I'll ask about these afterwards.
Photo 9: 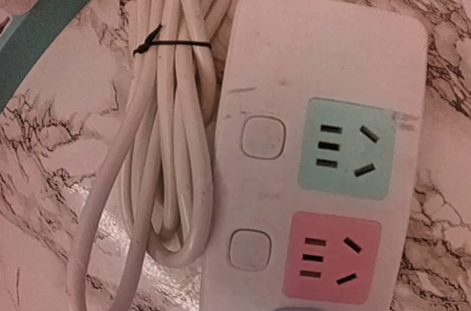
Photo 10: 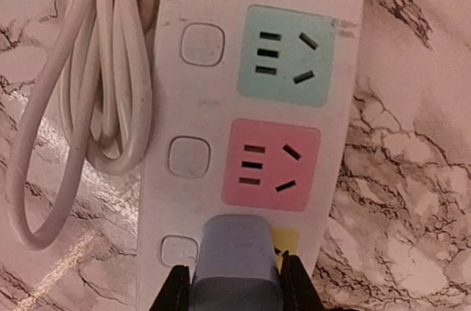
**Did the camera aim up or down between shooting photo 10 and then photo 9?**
up

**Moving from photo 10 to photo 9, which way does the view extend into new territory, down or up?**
up

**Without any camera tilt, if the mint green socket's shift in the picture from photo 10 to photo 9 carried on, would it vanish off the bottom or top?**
bottom

